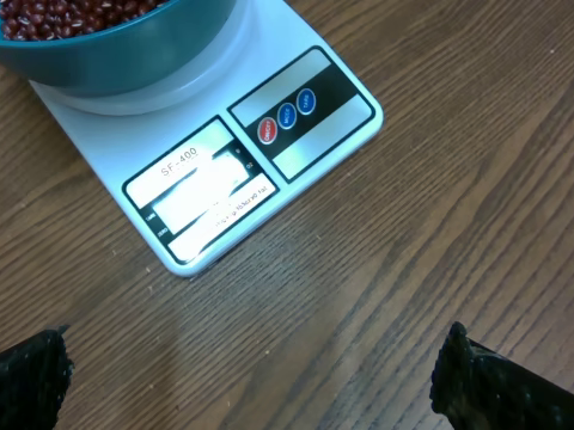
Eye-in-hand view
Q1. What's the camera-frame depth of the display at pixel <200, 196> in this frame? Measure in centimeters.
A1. 21.0 cm, roughly.

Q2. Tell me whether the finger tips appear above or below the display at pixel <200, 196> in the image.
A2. The finger tips appear below the display at pixel <200, 196> in the image.

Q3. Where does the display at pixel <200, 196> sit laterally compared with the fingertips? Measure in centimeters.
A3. Something like 3.1 cm left.

